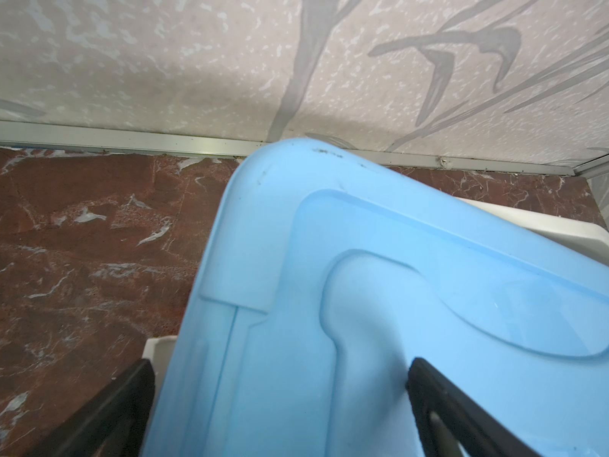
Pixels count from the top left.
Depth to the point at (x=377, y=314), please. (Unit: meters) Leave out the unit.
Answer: 0.099
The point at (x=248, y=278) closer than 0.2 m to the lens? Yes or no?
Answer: Yes.
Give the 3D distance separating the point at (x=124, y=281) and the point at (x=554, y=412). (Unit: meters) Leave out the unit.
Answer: 0.297
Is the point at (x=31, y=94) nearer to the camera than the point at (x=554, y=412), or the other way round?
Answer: point at (x=554, y=412)
